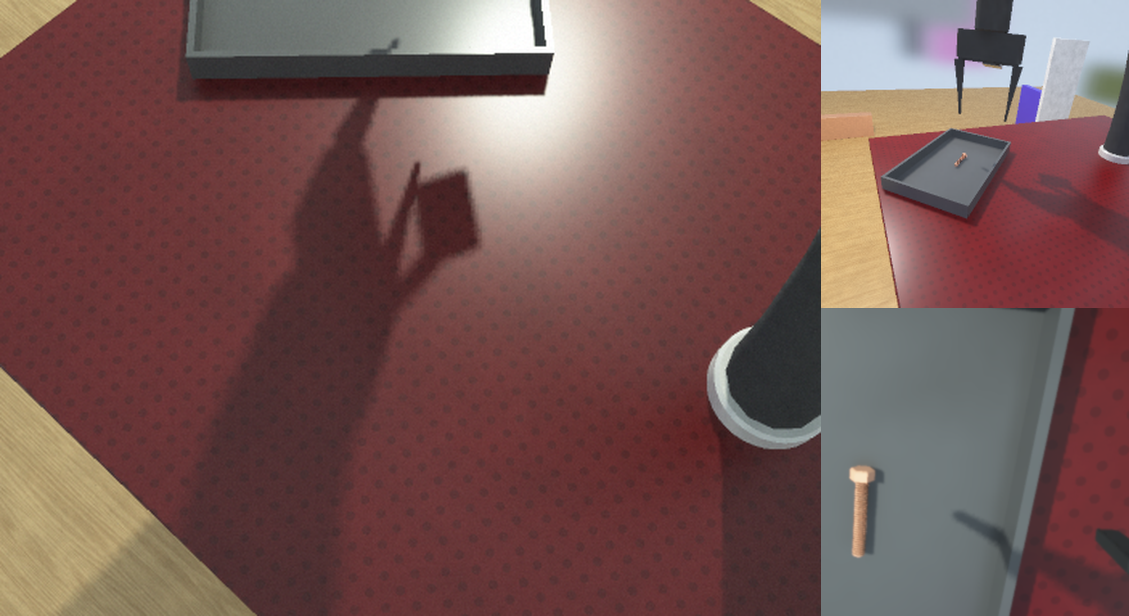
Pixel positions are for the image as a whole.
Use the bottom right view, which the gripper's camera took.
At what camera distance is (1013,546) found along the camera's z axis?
21.9 cm

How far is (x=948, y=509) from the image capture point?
0.772ft

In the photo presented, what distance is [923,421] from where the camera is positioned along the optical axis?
0.718ft

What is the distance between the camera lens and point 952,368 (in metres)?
0.213

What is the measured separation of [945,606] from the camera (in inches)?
9.98

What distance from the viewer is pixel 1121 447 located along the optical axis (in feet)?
0.795

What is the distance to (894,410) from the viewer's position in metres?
0.215

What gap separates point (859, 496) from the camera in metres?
0.216
